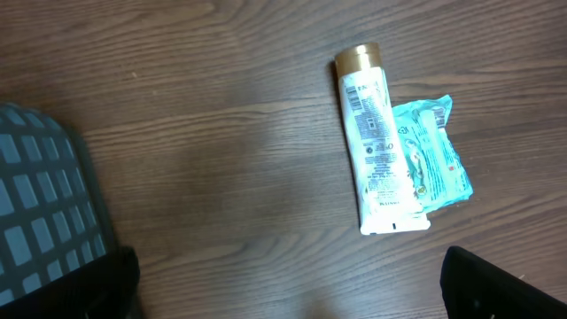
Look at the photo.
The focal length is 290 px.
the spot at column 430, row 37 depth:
33.7 cm.
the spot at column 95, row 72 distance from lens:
33.0 cm.
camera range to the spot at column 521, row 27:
33.9 cm.
